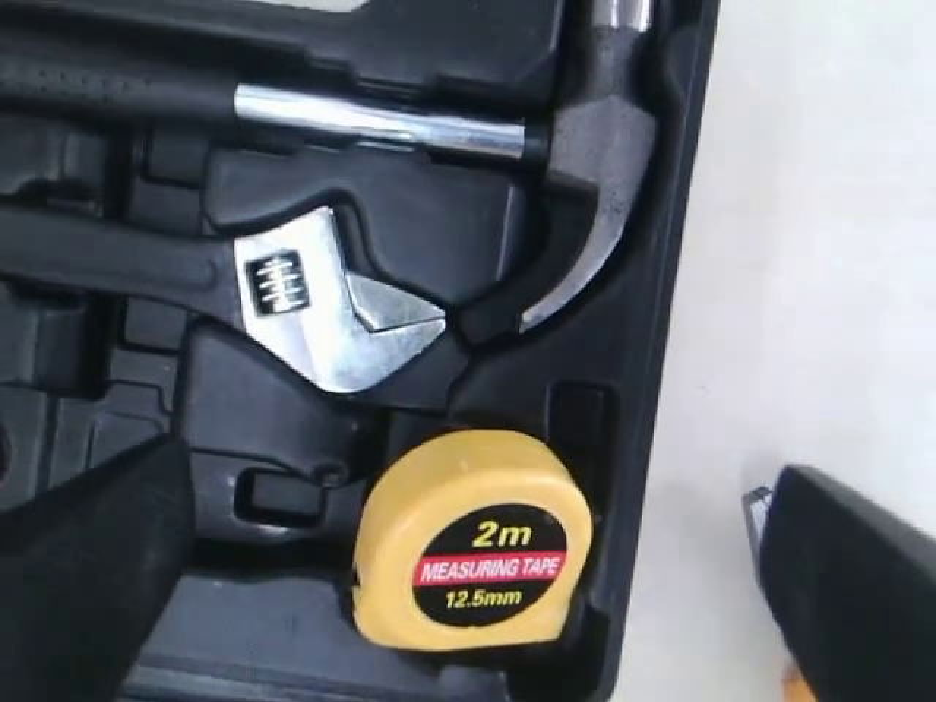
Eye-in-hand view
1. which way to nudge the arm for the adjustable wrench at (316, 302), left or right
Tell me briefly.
Left, as far as I can tell.
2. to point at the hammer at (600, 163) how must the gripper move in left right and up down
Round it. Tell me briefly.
Just 1 inch right and 2 inches up.
